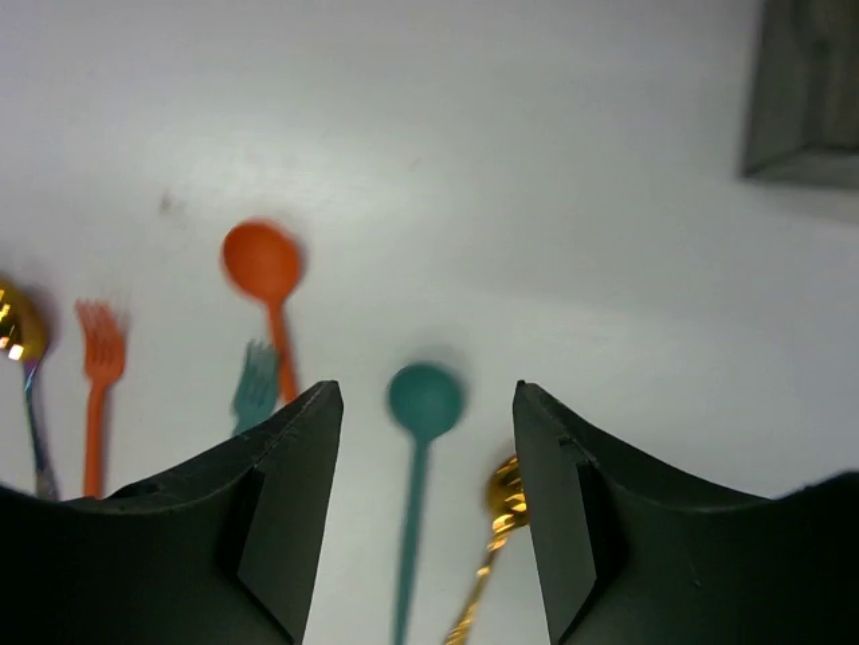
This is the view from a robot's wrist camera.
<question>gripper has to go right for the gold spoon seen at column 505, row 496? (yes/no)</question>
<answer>Yes</answer>
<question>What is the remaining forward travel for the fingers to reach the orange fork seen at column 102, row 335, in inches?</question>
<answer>3.9 inches</answer>
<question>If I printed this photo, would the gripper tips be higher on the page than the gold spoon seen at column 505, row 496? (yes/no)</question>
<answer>Yes</answer>
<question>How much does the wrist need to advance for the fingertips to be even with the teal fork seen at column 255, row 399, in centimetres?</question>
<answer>7.3 centimetres</answer>
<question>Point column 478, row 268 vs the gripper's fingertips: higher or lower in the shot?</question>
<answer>Higher</answer>
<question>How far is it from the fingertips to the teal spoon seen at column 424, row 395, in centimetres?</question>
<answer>12.7 centimetres</answer>
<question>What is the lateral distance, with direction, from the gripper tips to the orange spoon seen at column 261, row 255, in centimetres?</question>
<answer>8.6 centimetres to the left</answer>
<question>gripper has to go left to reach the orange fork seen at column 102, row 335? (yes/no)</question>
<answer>Yes</answer>
